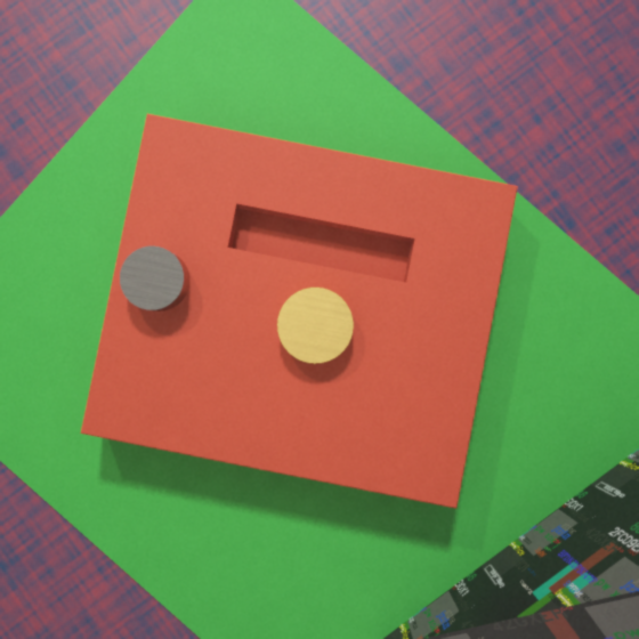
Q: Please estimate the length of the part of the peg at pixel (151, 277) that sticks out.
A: 1.2 centimeters.
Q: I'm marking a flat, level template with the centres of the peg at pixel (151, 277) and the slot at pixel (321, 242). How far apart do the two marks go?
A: 6.6 centimeters.
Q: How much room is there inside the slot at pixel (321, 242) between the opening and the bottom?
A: 1.0 centimeters.
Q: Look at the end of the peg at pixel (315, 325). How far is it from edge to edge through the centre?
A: 2.9 centimeters.
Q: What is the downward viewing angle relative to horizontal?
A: 88 deg.
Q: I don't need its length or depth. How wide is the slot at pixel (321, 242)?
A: 1.8 centimeters.
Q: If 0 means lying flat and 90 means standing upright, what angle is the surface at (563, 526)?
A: 90 deg.
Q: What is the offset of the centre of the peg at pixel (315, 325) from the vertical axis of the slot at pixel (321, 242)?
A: 3.3 centimeters.
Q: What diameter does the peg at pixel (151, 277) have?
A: 2.4 centimeters.
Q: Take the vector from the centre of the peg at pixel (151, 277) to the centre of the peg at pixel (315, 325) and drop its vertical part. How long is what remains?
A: 6.4 centimeters.
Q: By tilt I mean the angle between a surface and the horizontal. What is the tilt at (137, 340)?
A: 0 deg.
